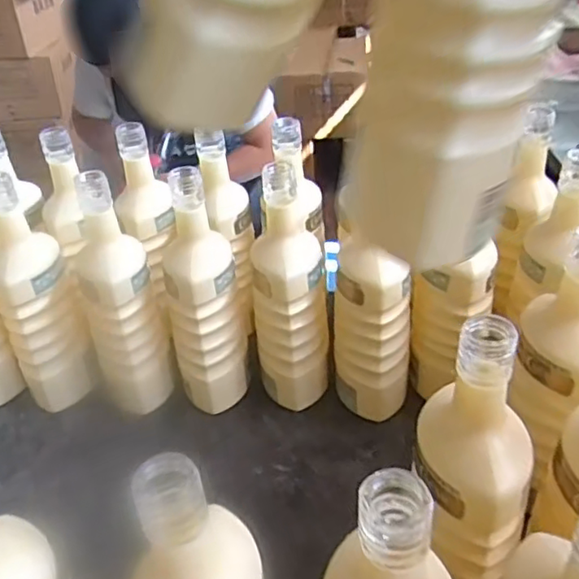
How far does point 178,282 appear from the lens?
1.851 feet

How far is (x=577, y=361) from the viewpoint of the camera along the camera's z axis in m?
0.42

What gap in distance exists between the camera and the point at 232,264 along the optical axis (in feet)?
1.93

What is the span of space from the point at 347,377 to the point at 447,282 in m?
0.14

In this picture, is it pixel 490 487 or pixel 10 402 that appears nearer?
pixel 490 487

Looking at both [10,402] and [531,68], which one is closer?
[531,68]

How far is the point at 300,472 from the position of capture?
1.900 ft

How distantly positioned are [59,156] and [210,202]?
0.17 meters

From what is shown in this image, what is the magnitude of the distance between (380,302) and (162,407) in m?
0.27

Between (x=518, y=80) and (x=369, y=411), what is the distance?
43.2 cm

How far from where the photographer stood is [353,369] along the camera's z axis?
0.60 m

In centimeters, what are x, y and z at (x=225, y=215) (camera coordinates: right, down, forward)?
(-7.0, -8.0, 65.9)

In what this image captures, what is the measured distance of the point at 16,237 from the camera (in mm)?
579

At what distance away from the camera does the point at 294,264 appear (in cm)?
55.0

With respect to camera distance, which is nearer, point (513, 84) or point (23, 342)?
point (513, 84)

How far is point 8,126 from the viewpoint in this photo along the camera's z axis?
94.74 inches

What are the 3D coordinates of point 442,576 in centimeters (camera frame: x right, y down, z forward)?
(7.6, 14.2, 29.9)

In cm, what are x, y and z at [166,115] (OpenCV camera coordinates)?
(-5.7, -8.0, 27.9)

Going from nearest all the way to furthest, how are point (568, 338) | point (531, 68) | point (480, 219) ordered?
point (531, 68)
point (480, 219)
point (568, 338)

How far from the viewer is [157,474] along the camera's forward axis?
0.881 ft

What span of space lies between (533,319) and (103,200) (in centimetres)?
38.5

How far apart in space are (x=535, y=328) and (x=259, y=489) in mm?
289

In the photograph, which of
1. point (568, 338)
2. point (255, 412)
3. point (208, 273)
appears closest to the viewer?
point (568, 338)
